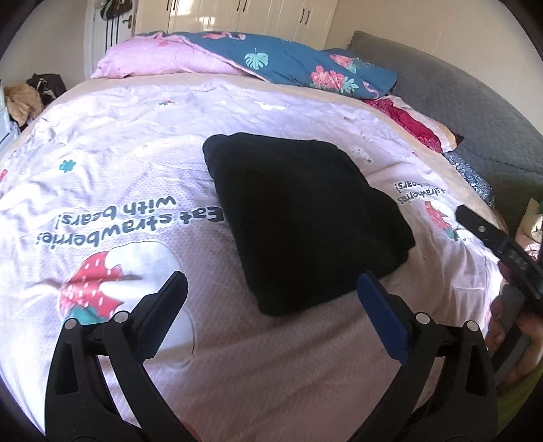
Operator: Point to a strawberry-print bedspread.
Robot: (136, 170)
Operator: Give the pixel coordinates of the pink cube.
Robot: I'd need a view that shows the pink cube, and this one doesn't.
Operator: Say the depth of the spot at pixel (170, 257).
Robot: About 195 mm.
